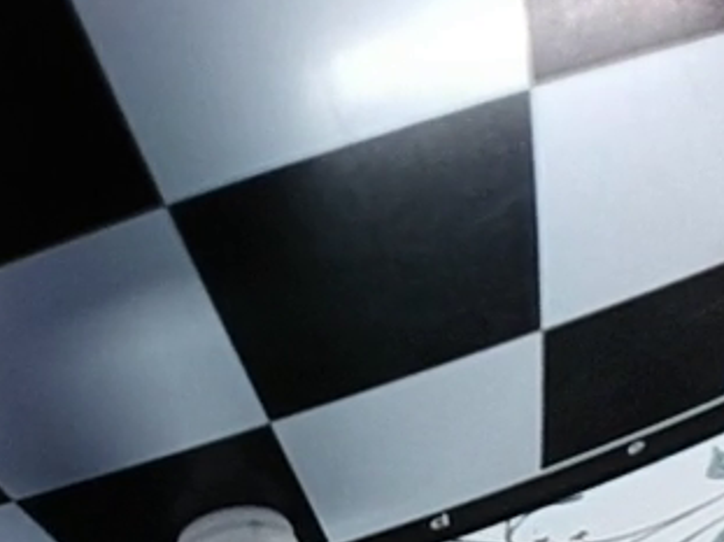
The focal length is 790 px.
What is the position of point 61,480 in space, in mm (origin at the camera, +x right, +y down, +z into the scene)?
(-33, 23, 82)

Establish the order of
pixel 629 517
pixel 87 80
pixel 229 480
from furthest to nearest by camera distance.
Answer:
pixel 629 517, pixel 229 480, pixel 87 80

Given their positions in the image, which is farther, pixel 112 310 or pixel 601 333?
pixel 601 333

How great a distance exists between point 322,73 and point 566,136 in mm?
24

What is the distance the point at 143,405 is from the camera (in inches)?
3.04

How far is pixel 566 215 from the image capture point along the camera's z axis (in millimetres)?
76

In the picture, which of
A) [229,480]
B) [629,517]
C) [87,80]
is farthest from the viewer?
[629,517]

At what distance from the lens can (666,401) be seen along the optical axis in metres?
0.105

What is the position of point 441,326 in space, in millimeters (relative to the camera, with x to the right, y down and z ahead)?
(8, 6, 81)

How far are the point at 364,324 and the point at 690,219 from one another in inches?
1.46

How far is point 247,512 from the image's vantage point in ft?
0.309

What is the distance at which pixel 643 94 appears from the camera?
0.068 m

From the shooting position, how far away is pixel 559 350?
9.0 centimetres

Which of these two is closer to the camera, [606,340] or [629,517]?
[606,340]

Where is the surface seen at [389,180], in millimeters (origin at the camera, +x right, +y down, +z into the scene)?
(2, -8, 67)

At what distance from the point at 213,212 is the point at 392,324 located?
2.4cm

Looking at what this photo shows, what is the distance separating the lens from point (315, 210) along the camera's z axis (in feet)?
0.220

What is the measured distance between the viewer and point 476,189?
0.070m

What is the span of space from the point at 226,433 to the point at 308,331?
17mm

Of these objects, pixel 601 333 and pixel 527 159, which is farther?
pixel 601 333

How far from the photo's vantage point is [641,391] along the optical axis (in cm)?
10.2

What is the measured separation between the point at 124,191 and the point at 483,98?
0.098 ft
